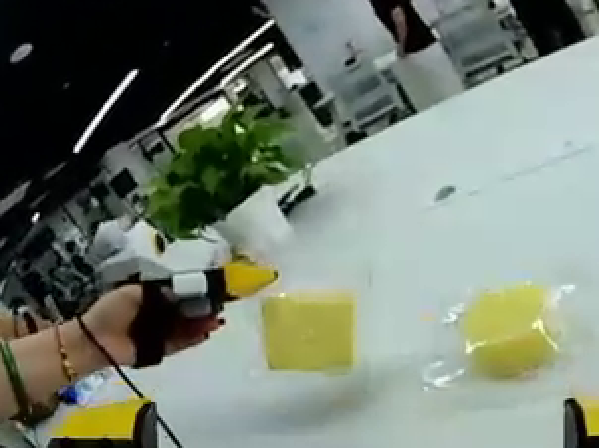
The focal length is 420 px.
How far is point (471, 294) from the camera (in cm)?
42.4
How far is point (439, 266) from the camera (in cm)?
50.3
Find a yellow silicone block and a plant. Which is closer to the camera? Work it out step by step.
Yellow silicone block: at (310, 337), depth ~ 37.8 cm
Plant: at (223, 161), depth ~ 82.9 cm
Comparison: 37.8 < 82.9
Closer: yellow silicone block
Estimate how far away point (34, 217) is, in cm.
451.6
